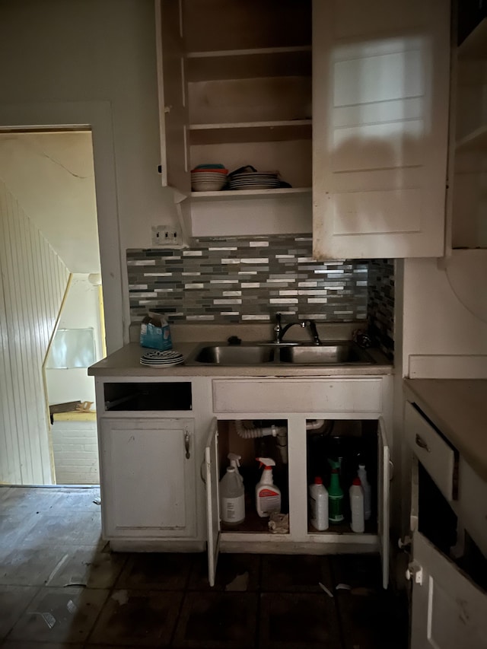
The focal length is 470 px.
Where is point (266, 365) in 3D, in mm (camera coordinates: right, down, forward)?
(91, 162, 1860)

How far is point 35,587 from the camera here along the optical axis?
1814mm

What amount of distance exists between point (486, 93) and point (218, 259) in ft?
4.22

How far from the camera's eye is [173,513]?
1917mm

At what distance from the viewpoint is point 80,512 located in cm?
237

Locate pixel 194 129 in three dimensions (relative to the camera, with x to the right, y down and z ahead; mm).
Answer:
(-213, -846, 2053)

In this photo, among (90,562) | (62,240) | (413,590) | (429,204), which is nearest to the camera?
(413,590)

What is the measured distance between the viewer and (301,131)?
6.94 ft

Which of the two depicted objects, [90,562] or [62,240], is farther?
[62,240]

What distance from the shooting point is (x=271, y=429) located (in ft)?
6.74

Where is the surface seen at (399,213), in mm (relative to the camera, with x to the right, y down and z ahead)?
(538, -382, 1626)

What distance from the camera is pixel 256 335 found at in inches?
92.3

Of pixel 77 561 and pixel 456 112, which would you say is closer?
pixel 456 112

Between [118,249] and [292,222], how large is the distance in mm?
869

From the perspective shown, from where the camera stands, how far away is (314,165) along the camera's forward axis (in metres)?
1.66

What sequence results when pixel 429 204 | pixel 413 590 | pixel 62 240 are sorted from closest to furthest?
1. pixel 413 590
2. pixel 429 204
3. pixel 62 240

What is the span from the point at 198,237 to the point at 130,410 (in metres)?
0.90

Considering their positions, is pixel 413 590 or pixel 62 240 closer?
pixel 413 590

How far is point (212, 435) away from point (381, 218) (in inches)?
38.6

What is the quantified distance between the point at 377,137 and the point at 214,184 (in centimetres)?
76

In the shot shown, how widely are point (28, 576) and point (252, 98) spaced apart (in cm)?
229

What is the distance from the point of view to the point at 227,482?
2008mm

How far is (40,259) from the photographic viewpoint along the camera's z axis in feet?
11.4
